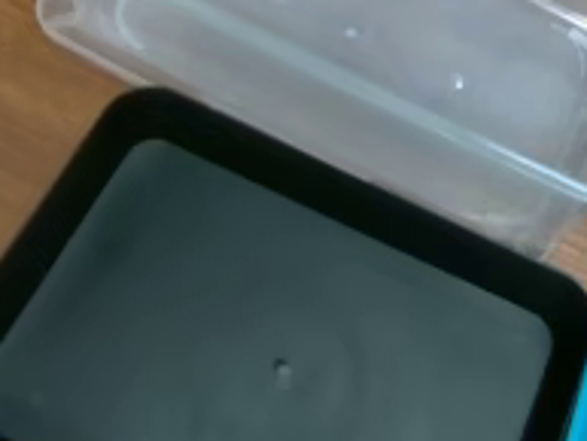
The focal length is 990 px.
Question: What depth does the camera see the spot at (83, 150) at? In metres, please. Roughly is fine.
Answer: It's 0.52 metres away.

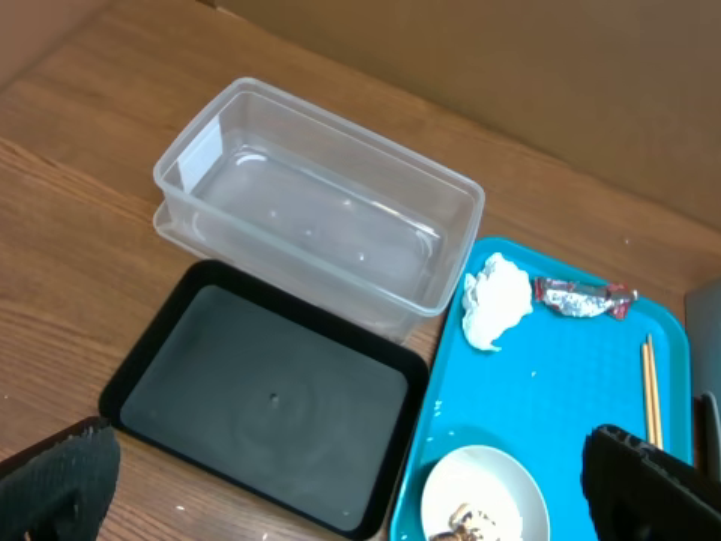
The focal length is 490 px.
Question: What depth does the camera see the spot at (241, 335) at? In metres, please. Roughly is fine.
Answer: It's 0.51 metres away.

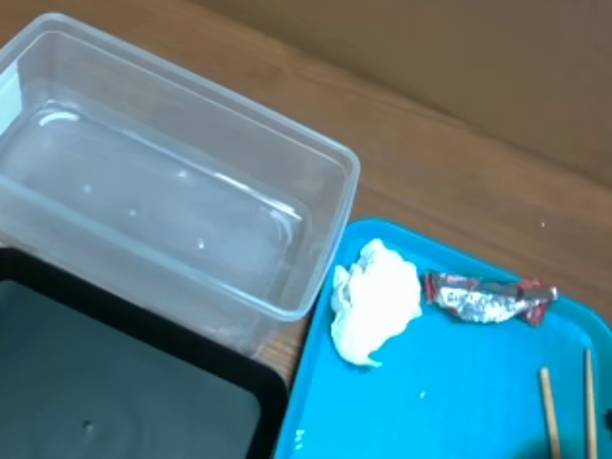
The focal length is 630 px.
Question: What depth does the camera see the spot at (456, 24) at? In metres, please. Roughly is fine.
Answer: It's 0.72 metres away.

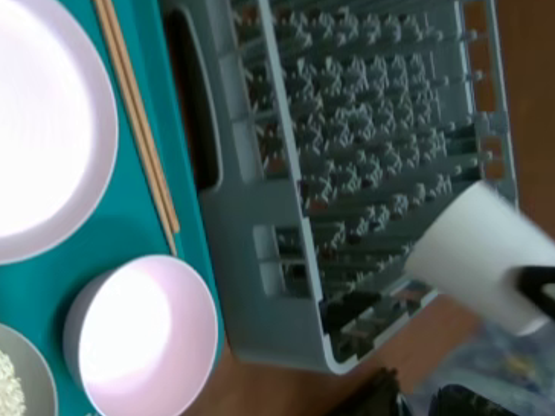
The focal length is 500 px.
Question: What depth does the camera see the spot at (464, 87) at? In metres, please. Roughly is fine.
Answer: It's 0.75 metres away.

